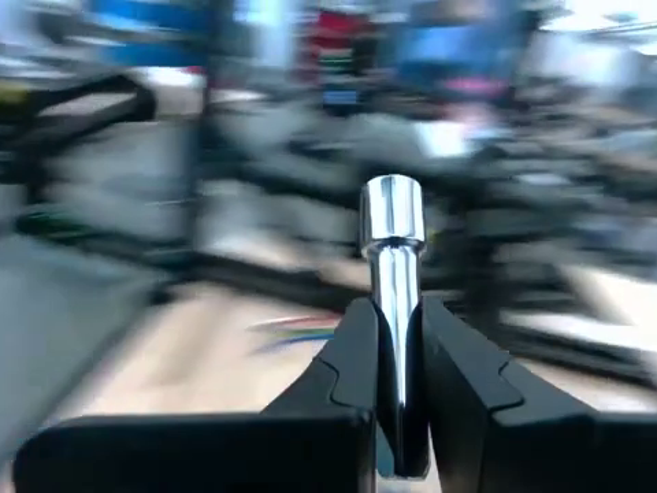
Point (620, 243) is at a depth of 270.0 cm.
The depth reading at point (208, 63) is 53.5 cm.
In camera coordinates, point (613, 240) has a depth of 269.4 cm.
